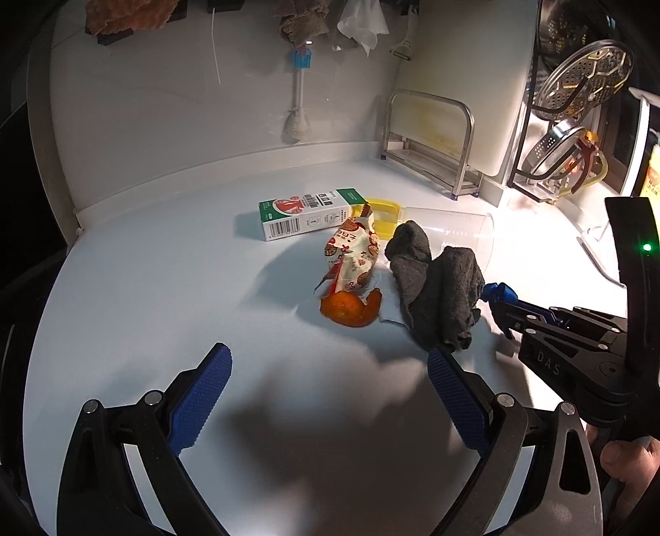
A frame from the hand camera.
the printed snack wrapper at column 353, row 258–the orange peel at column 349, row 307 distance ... 3.6 cm
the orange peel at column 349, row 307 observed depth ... 18.4 cm
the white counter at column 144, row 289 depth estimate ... 21.2 cm
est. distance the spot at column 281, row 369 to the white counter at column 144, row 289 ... 17.4 cm
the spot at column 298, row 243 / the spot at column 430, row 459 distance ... 23.5 cm
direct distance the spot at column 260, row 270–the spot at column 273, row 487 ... 18.9 cm
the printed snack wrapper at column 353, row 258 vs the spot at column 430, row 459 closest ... the spot at column 430, row 459
